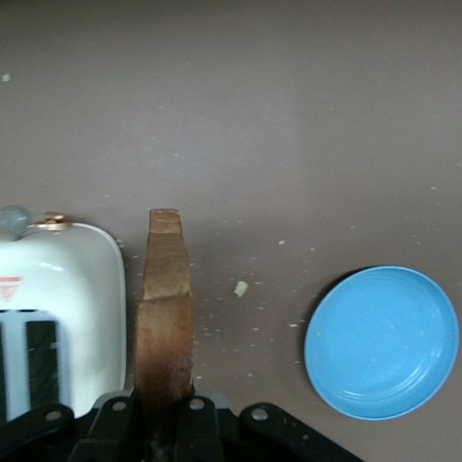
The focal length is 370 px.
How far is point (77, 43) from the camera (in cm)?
41.4
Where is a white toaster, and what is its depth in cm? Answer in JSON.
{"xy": [28, 303], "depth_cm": 27.9}
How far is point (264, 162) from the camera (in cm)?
44.5
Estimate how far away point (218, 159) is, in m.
0.440
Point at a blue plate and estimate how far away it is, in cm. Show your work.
Pixel: (383, 336)
Endpoints: (325, 400), (438, 286)
Span in the image = sqrt((438 - 325)**2 + (400 - 286)**2) = 161 px
True span ~ 19.8 cm
Depth = focal length * true span / span in the image = 370 * 19.8 / 161 = 45.5 cm
